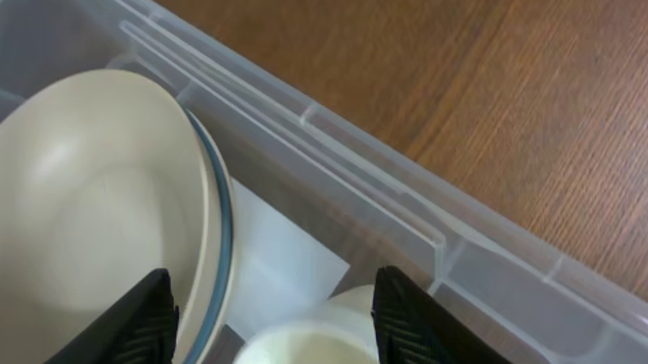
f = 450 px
L/R of the white bowl at 81,207 w.r.t. gripper: Left.
fingertips to the white bowl at 81,207 along approach axis: 17.1 centimetres.
